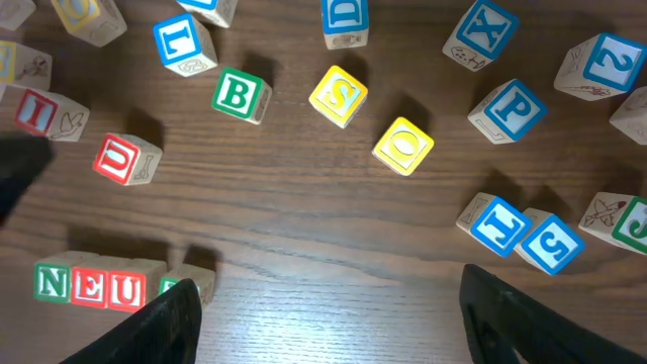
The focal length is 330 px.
Does nudging the green block @ (53, 274) toward the left edge of the picture mean closing in on the yellow cube @ (338, 97) sideways?

No

If things can only be pushed rightward in the camera's view, which of the yellow cube @ (338, 97) or the red-lettered wooden cube @ (128, 157) should be pushed to widen the gap between them?

The yellow cube

